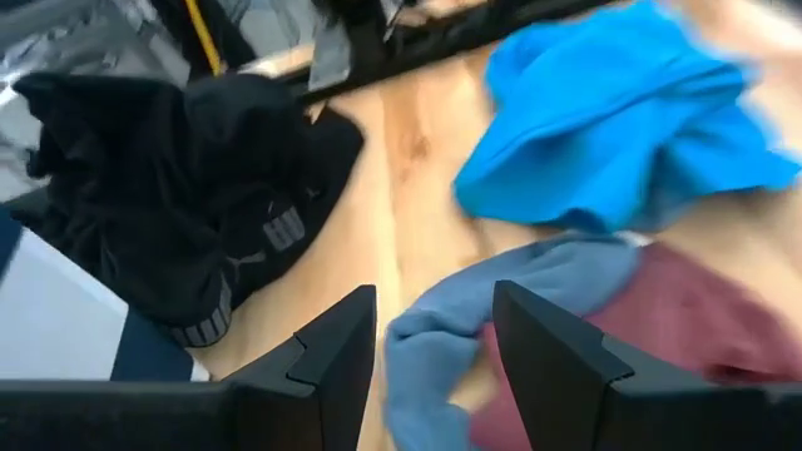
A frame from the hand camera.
(1) What offset, measured in the gripper's frame, separates the fingertips from the bright blue garment seen at (622,137) (cm)? Answer in a sentence.
Solution: The move that takes the tool tip to the bright blue garment seen at (622,137), in its own frame, is 11.9cm to the right, 2.5cm up and 14.8cm forward.
(2) How far left or right should I steer the arm to line up with the black garment seen at (198,173) (cm)? Answer in a sentence.
Solution: The horizontal offset in the image from the tool tip to the black garment seen at (198,173) is 14.9cm to the left.
(3) how far ahead of the gripper tips is the black garment seen at (198,173) along its axis
Use cm. Answer in a sentence.
Solution: The gripper's remaining advance to be level with the black garment seen at (198,173) is 17.1cm.
